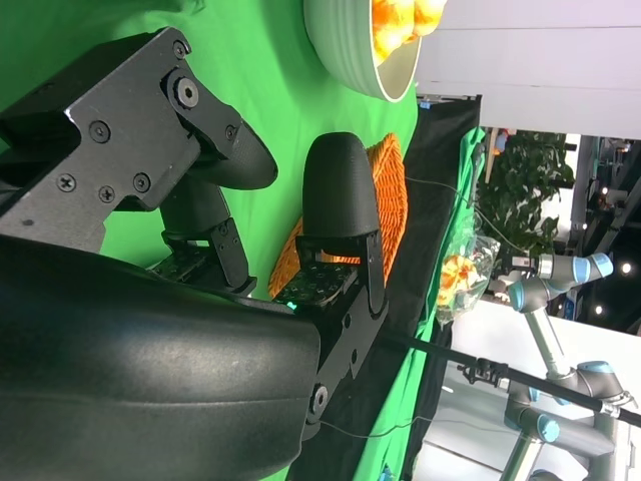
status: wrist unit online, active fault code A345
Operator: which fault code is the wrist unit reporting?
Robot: The wrist unit is reporting fault code A345.
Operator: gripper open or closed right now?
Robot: open
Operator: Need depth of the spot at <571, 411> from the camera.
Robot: 153.9 centimetres
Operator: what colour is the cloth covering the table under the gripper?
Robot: bright green
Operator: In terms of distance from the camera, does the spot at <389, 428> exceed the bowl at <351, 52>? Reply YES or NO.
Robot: YES
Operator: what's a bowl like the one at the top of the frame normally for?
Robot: holding or serving food
